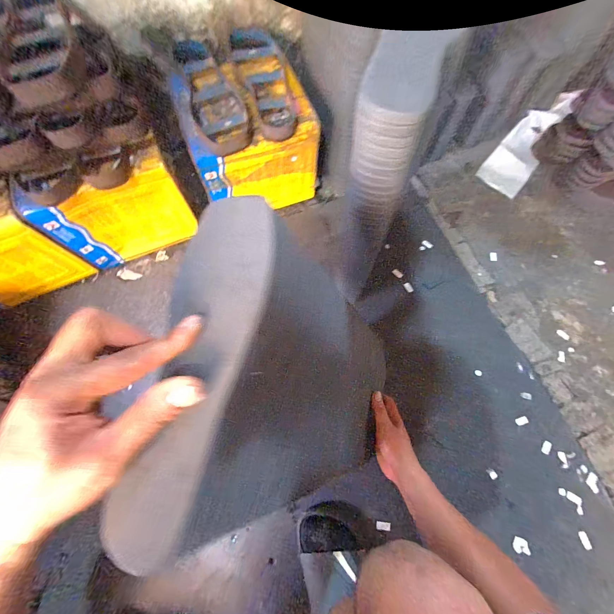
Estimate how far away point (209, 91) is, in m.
0.52
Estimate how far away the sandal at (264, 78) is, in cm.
56.0
